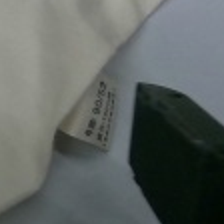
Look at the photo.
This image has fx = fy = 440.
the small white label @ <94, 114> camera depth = 5 inches
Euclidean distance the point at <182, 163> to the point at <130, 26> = 3 inches
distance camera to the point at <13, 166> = 5 inches
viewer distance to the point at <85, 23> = 5 inches
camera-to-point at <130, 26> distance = 6 inches
